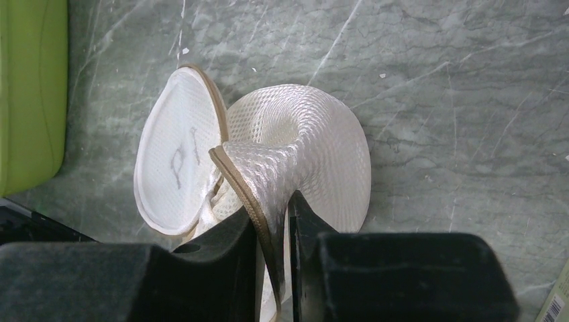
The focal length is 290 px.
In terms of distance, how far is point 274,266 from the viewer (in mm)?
115

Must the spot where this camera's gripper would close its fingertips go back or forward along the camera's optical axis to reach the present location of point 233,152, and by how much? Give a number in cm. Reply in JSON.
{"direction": "back", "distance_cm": 2.6}

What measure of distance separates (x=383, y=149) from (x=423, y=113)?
0.131ft

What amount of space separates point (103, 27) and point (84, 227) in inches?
10.34

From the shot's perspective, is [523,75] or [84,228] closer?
[523,75]

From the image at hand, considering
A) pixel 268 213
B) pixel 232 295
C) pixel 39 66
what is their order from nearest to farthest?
pixel 232 295 < pixel 268 213 < pixel 39 66

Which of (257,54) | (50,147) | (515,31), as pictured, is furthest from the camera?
(50,147)

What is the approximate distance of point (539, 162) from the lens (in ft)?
0.64

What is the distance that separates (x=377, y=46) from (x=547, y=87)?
0.383 feet

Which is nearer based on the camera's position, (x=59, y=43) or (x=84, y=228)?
(x=59, y=43)

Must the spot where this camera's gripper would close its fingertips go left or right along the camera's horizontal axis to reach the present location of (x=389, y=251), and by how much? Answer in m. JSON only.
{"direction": "right", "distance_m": 0.017}

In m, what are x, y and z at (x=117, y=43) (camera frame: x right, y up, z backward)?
(-0.204, 0.137, -0.341)

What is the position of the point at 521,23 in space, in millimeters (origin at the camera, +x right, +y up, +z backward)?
(156, 92, -194)

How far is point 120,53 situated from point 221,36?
5.64 inches

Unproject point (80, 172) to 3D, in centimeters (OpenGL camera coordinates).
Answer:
(-28.2, -1.7, -38.8)

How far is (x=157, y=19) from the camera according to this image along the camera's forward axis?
314 mm

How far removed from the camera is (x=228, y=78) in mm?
285

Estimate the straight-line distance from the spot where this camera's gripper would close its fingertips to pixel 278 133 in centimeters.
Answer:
5.9

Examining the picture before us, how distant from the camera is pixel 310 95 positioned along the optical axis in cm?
19.7

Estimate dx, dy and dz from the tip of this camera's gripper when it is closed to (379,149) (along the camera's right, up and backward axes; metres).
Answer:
(0.078, 0.027, -0.087)

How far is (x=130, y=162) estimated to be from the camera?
34.9cm

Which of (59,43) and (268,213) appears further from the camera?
(59,43)

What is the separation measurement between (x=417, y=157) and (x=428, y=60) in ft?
0.24

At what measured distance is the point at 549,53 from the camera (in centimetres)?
18.9

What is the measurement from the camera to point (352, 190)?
0.21m

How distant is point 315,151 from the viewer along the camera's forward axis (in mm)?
161

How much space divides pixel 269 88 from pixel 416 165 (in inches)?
5.04
